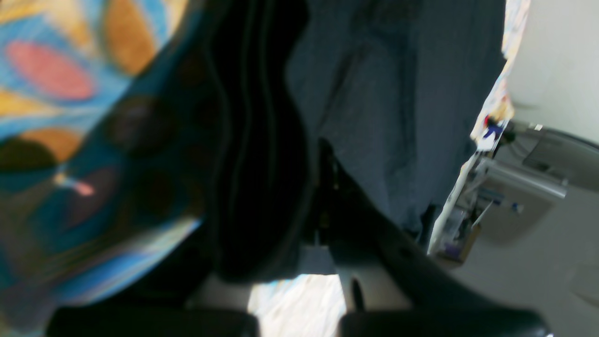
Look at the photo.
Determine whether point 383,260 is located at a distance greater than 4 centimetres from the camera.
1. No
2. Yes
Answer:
2
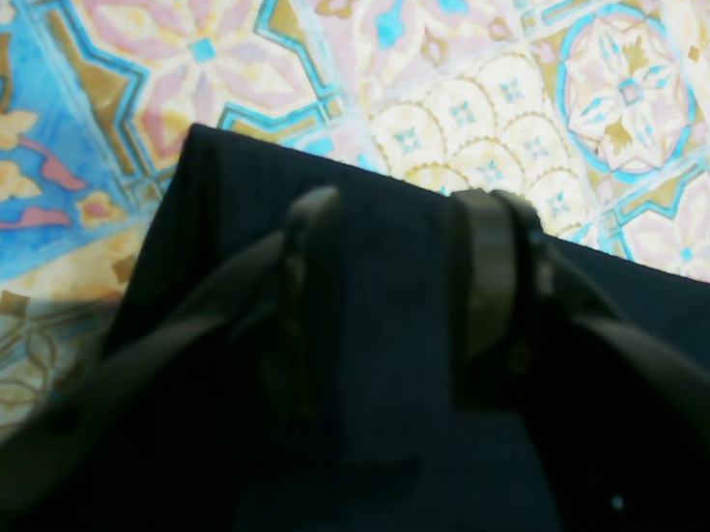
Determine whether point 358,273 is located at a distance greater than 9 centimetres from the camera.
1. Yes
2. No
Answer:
1
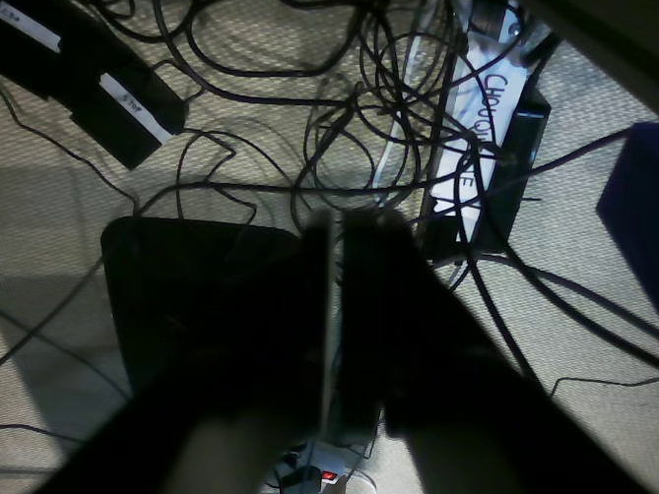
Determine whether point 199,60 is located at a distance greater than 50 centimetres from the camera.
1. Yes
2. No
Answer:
1
